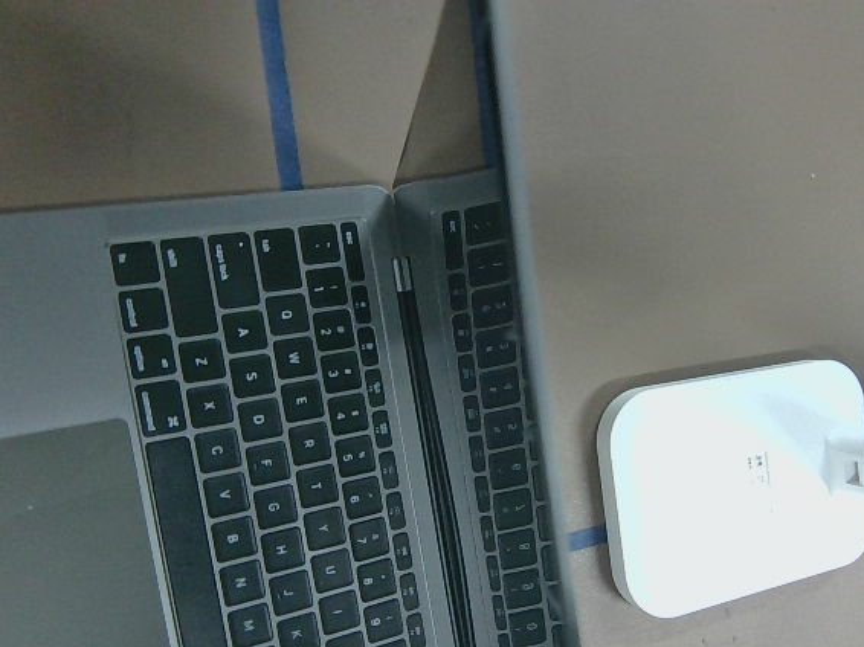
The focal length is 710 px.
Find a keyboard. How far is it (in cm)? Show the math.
Location: (252, 328)
Endpoints: (155, 505), (398, 467)
Size in the image = sqrt((398 - 155)**2 + (505 - 467)**2) = 246 px
Actual size ~ 10.3 cm
Distance = focal length * actual size / size in the image = 710 * 10.3 / 246 = 29.7 cm
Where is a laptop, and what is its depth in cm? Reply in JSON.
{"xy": [277, 519], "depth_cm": 31.0}
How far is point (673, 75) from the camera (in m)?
0.390
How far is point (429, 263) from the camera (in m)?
0.335
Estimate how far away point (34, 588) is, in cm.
27.9
